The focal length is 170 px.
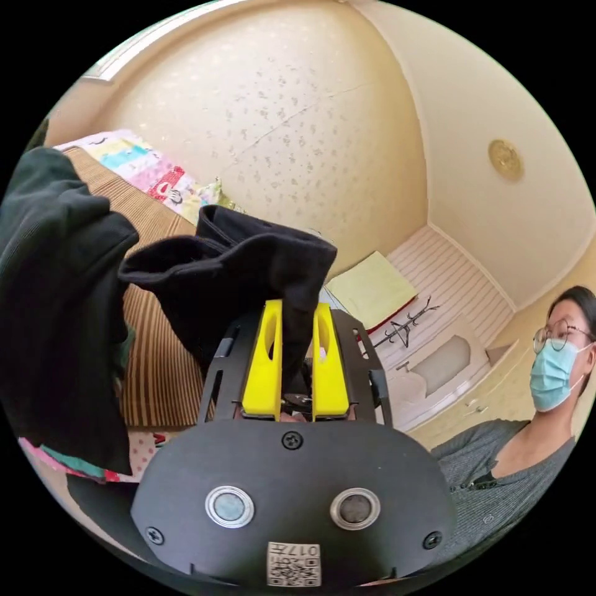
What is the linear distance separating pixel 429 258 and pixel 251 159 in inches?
132.80

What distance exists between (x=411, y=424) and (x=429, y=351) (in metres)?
1.196

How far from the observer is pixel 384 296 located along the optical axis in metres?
2.680

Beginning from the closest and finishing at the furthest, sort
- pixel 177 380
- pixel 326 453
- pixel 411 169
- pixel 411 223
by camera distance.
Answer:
pixel 326 453, pixel 177 380, pixel 411 169, pixel 411 223

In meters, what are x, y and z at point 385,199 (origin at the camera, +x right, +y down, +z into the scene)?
(1.310, -1.580, 2.208)

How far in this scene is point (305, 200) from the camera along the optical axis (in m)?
1.855

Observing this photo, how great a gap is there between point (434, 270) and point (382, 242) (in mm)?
1142

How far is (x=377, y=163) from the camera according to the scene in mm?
1708

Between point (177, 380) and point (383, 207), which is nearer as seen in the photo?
point (177, 380)

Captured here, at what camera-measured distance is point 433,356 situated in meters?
2.218

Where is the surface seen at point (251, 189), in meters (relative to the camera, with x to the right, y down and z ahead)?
(-0.493, -1.154, 1.523)

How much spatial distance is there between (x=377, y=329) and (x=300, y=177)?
2.574 meters

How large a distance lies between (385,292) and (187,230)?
2804 millimetres

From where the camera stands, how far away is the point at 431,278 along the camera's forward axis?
2.649 metres

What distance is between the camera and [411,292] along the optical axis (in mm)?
2507

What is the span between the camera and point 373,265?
2.937 meters

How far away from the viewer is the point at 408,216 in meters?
2.641

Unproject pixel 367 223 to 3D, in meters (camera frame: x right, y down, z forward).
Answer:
(1.077, -1.260, 2.469)

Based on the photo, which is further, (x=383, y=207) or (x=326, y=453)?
(x=383, y=207)

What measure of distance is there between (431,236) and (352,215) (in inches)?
82.68

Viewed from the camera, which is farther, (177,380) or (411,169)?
(411,169)

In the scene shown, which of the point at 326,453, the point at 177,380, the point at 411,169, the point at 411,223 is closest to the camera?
the point at 326,453

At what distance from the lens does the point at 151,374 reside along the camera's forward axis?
11.09 inches
